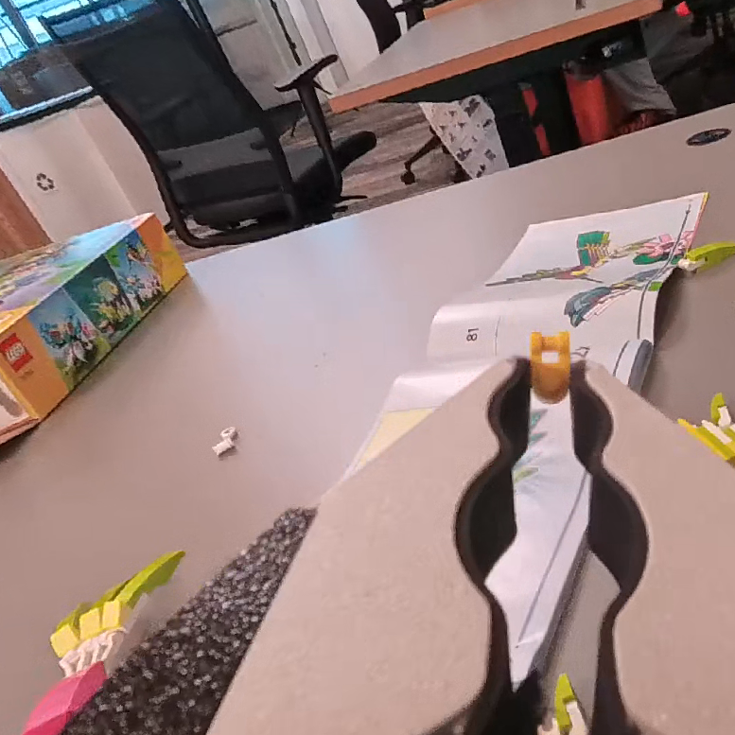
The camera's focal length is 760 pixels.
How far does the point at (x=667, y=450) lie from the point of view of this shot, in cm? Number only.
9.9
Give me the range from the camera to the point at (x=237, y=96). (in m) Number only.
2.163
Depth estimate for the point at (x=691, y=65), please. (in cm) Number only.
312.2
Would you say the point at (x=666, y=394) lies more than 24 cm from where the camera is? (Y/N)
Y
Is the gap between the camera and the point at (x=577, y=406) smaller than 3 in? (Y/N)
N
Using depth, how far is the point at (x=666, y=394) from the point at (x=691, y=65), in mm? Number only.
3343
